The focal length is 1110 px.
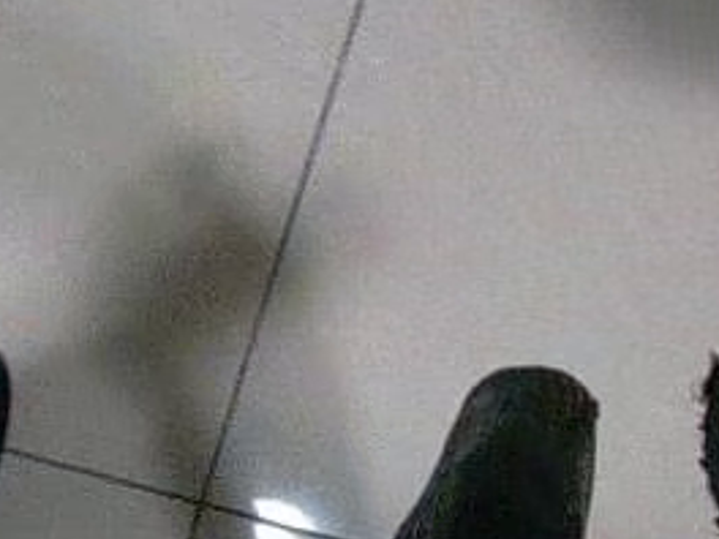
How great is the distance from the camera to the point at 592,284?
64.0 centimetres

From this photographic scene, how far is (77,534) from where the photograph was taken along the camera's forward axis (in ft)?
2.189

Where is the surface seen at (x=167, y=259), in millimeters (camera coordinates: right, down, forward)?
(-111, -5, 683)

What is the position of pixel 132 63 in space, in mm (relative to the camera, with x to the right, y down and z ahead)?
(-135, -126, 710)

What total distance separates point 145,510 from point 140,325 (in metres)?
0.107

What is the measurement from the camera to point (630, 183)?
0.651 metres

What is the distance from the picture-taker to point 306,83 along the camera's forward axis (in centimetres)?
69.1

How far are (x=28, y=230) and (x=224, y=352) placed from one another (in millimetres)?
141

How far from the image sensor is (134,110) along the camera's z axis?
70.4 centimetres

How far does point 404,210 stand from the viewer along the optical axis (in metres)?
0.667

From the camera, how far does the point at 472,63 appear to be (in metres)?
0.681

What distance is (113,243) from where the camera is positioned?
0.690m

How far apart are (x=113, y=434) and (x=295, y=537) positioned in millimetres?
121

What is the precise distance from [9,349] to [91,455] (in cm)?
7.9

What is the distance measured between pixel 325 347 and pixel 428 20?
0.213 metres

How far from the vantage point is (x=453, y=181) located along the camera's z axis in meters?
0.666

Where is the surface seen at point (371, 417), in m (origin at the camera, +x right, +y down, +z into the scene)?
(0.008, 0.086, 0.644)
